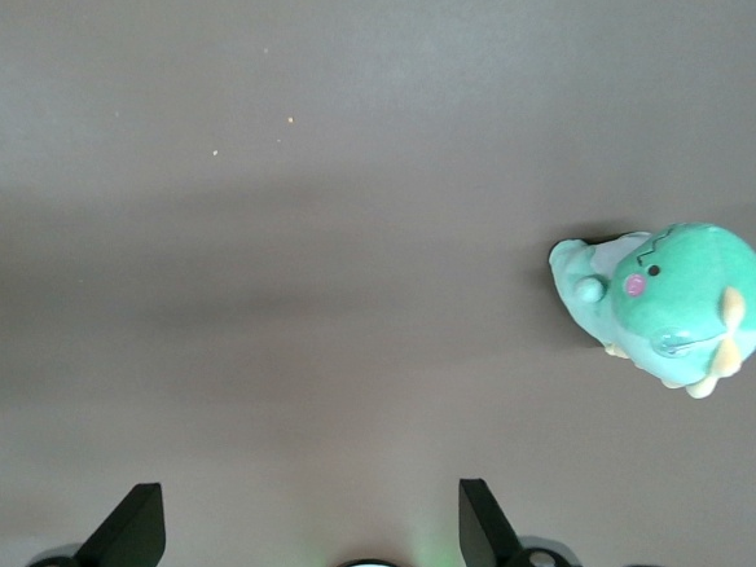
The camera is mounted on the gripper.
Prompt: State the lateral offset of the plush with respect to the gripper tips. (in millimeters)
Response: right: 243 mm

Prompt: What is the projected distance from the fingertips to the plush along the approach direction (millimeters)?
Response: roughly 197 mm

